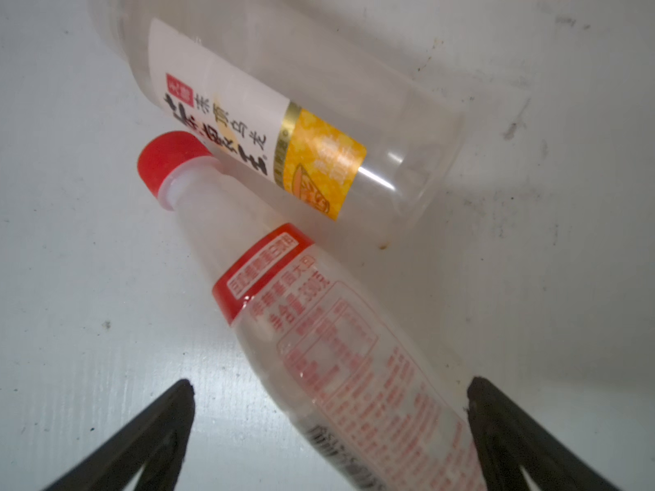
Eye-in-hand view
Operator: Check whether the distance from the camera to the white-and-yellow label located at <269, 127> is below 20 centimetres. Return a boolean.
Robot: True
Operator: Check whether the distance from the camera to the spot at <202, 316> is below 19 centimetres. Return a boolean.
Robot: True
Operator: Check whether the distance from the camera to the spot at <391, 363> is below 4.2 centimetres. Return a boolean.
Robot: False
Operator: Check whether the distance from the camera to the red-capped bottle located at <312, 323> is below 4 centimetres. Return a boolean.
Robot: False
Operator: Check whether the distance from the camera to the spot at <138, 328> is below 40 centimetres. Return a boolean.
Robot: True
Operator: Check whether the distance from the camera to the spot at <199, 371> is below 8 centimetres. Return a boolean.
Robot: False
